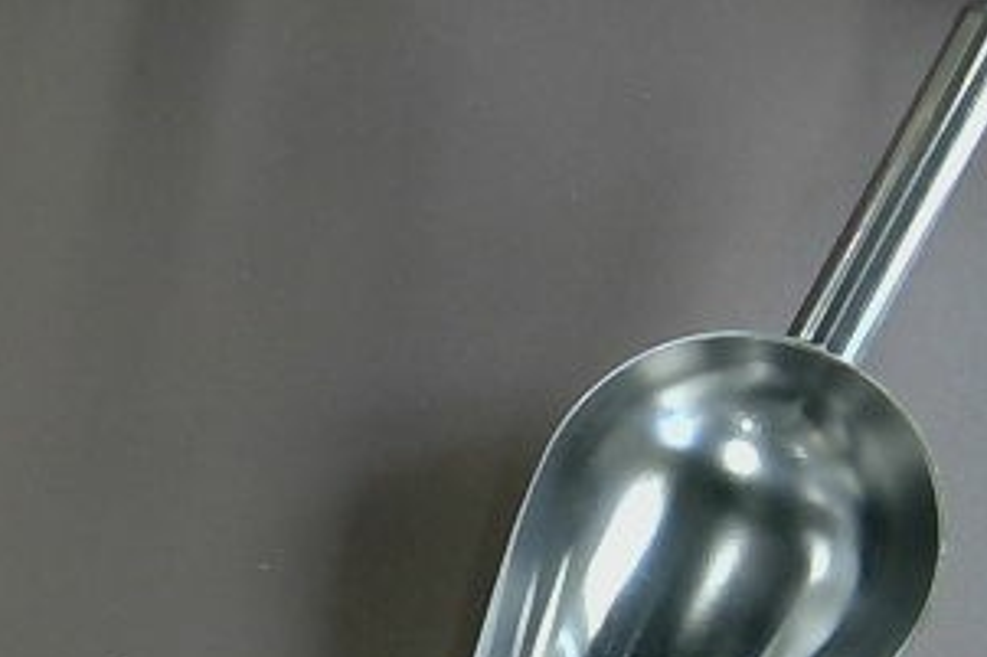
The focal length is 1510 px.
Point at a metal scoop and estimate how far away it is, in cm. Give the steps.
Pixel: (723, 547)
Opposite edges: (616, 370), (940, 532)
Span in the image = √((940 - 616)² + (532 - 370)²) = 362 px
Actual span ≈ 8.4 cm
Distance = focal length · actual span / span in the image = 1510 · 8.4 / 362 = 35.0 cm
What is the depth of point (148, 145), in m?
0.404
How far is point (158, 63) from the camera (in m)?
0.407
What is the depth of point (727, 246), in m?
0.406
